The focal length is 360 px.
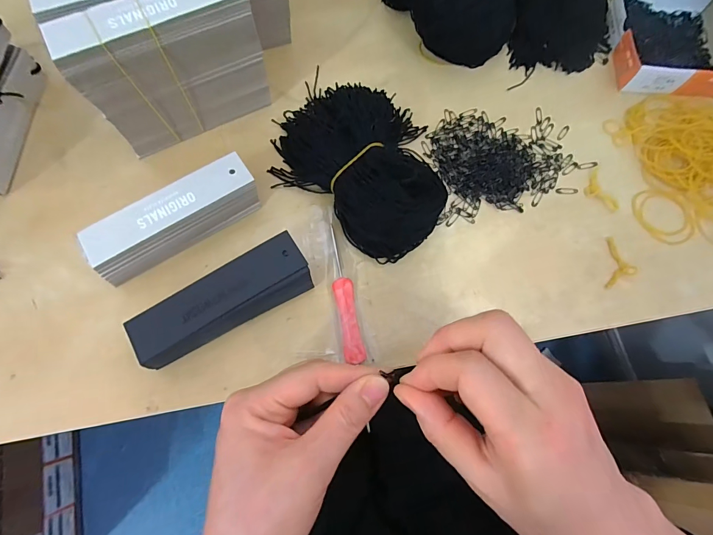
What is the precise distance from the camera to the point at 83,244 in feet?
0.83

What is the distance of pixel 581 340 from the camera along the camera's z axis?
98.4cm

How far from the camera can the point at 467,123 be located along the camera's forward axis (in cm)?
33.7

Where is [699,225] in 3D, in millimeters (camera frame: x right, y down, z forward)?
(296, -37, 309)

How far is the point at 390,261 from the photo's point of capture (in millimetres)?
290

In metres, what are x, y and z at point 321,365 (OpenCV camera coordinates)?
(-0.020, 0.055, 0.201)

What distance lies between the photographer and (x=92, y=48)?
0.22 m

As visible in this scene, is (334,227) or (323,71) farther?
(323,71)

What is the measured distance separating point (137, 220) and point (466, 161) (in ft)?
0.89

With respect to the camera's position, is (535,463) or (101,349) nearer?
(535,463)

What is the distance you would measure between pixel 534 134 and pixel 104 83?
350 mm

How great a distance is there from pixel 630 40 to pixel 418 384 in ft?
1.29

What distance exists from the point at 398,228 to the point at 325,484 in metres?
0.16

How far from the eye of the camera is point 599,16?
35.1cm

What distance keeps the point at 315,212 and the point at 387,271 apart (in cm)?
7.9

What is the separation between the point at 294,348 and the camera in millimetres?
269

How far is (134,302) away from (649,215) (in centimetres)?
43.4

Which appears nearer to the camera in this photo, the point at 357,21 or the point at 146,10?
the point at 146,10

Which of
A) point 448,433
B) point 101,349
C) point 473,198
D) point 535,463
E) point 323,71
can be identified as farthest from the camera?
point 323,71

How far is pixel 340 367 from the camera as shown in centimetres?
20.1

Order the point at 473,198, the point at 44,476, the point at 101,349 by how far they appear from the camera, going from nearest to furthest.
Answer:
the point at 101,349, the point at 473,198, the point at 44,476

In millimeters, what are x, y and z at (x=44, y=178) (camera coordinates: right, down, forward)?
(-266, -76, 305)

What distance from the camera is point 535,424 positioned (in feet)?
0.49
